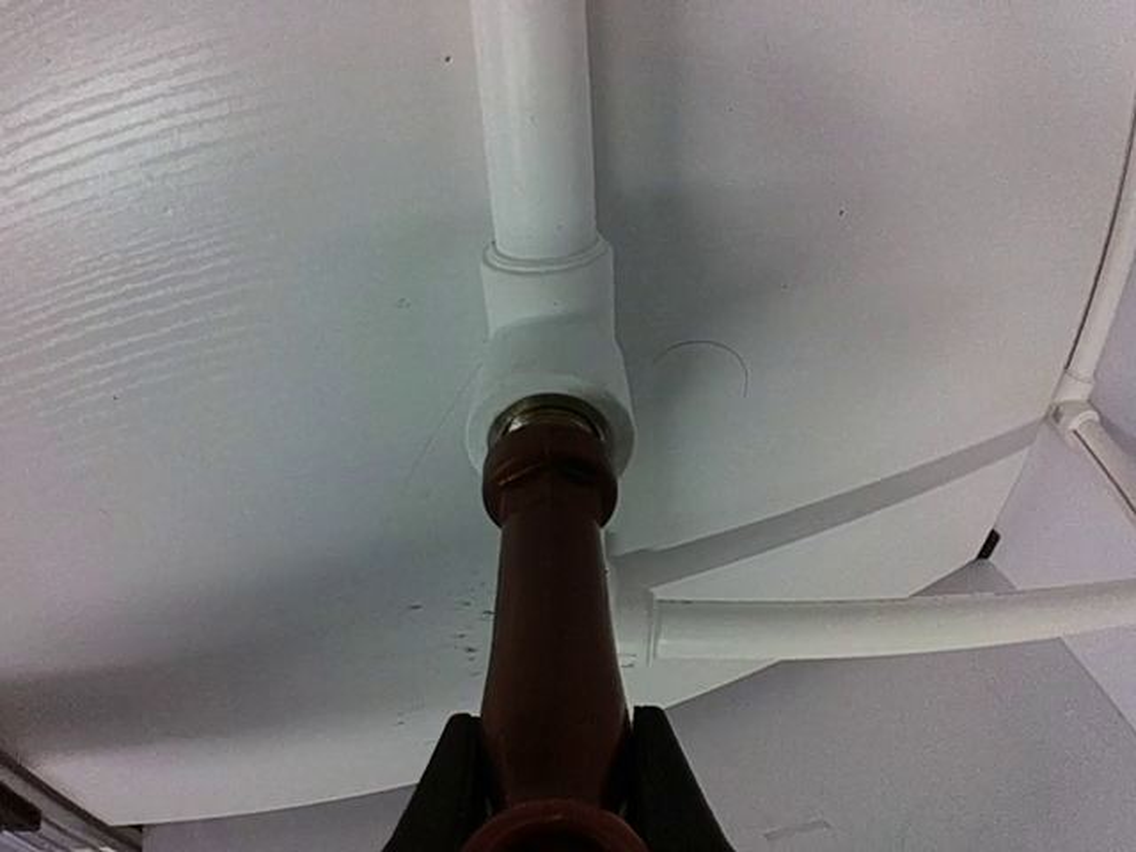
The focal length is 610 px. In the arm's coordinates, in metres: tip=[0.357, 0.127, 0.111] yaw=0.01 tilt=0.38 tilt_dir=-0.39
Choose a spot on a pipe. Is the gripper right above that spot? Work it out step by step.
Pipe: at (529, 43)
Going straight down, the gripper lands at: (430, 395)
Error right in the picture: about 0.025 m
Error up in the picture: about 0.099 m
Picture right, in the arm's axes = (cos(yaw), sin(yaw)) = (cos(0.01), sin(0.01)) = (1.000, 0.010)
Picture up, in the arm's axes = (-sin(yaw), cos(yaw)) = (-0.010, 1.000)
Move = error right * picture right + error up * picture up = 0.025 * (1.000, 0.010) + 0.099 * (-0.010, 1.000) = (0.024, 0.099) m
Goal = tip + move = (0.357, 0.127) + (0.024, 0.099) = (0.381, 0.226) m
Distance to move = sqrt(0.024^2 + 0.099^2) = 0.102 m
Lined up (within 0.02 m)? 0.102 >= 0.02, so no
